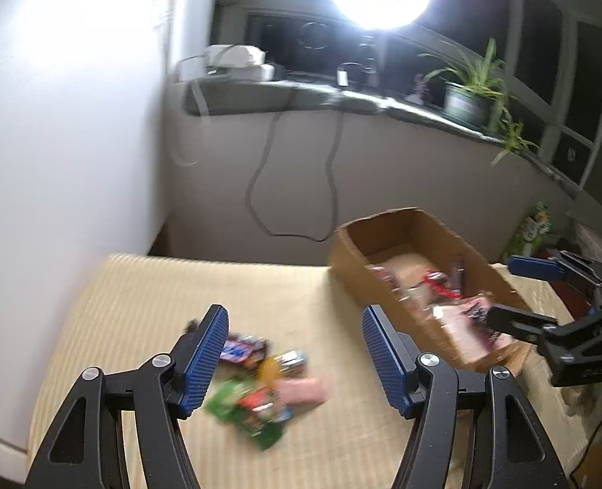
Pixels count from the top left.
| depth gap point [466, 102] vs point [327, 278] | 20.4 cm |
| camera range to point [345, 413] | 19.2 cm |
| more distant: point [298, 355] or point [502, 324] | point [298, 355] |
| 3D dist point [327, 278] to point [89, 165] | 35.5 cm |
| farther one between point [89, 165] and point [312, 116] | point [312, 116] |
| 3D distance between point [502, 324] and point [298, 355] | 17.0 cm |
